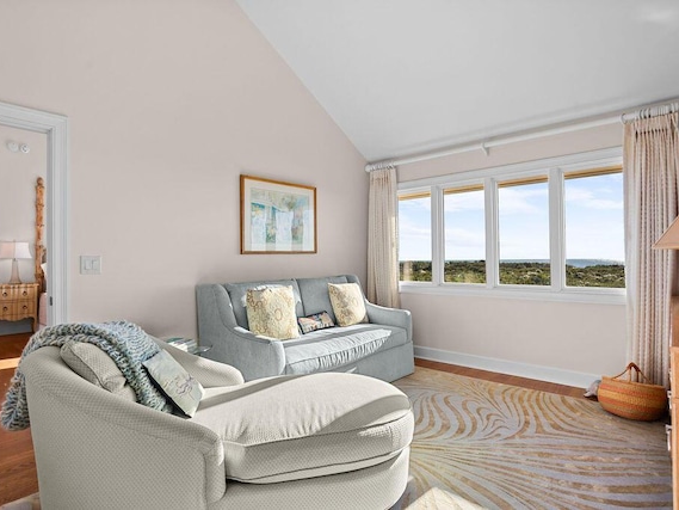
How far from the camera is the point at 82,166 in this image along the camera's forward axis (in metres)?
2.71

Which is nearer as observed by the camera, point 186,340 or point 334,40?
point 186,340

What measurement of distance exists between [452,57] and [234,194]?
6.90 feet

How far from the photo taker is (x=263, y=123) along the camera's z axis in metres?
3.85

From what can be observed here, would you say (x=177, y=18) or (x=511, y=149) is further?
(x=511, y=149)

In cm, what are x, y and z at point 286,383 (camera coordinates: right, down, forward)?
(-25, 61, 201)

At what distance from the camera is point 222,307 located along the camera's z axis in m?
3.17

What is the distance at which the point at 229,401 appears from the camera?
182 cm

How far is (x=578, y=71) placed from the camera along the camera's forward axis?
316 centimetres

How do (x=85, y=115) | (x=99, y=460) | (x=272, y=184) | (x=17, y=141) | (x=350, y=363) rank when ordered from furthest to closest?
1. (x=17, y=141)
2. (x=272, y=184)
3. (x=350, y=363)
4. (x=85, y=115)
5. (x=99, y=460)

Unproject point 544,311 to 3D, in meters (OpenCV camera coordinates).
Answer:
(1.79, 0.49, 3.74)

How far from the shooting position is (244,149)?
12.1 feet

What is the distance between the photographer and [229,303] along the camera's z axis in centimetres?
320

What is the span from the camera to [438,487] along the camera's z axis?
2009mm

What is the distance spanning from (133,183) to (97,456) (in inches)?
82.9

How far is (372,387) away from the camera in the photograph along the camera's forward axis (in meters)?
1.97

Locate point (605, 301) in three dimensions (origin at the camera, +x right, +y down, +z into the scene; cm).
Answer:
(213, 37, 343)

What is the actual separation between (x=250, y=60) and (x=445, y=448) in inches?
135

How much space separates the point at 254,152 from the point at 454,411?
2661mm

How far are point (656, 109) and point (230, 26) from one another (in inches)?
133

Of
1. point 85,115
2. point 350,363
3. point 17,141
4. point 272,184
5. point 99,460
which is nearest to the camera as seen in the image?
point 99,460

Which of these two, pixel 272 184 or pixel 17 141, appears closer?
pixel 272 184

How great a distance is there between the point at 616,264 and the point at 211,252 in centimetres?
328
